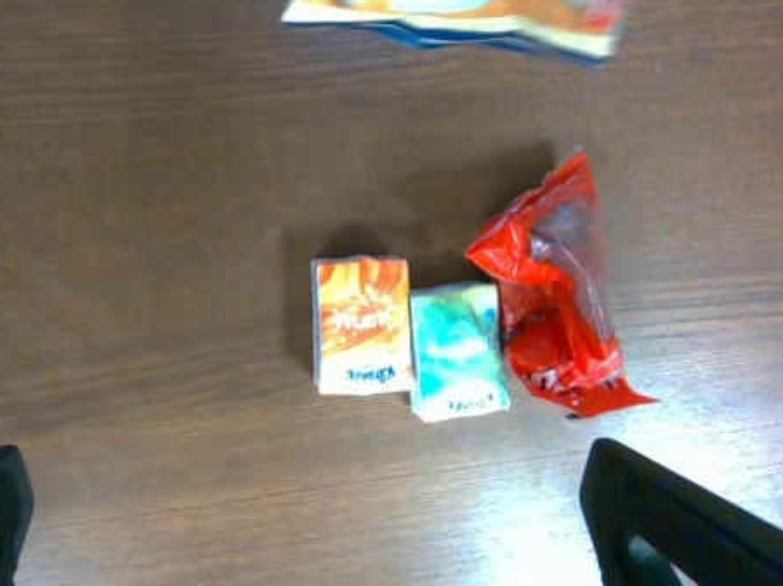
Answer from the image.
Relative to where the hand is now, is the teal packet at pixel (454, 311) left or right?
right
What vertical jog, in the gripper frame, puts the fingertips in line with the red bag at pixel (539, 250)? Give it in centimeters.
5.8 centimeters down
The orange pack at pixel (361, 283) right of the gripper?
yes
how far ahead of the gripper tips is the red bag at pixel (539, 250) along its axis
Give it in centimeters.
22.9 centimeters
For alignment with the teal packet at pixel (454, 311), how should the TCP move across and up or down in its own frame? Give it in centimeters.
8.0 centimeters to the right, 8.5 centimeters down
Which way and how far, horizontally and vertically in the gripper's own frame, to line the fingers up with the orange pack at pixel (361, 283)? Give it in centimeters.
2.8 centimeters to the right, 6.7 centimeters down
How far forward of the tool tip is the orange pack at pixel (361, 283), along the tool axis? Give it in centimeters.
20.5 centimeters
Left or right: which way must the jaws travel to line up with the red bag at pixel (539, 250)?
right
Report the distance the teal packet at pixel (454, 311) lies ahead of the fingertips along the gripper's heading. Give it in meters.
0.205 meters
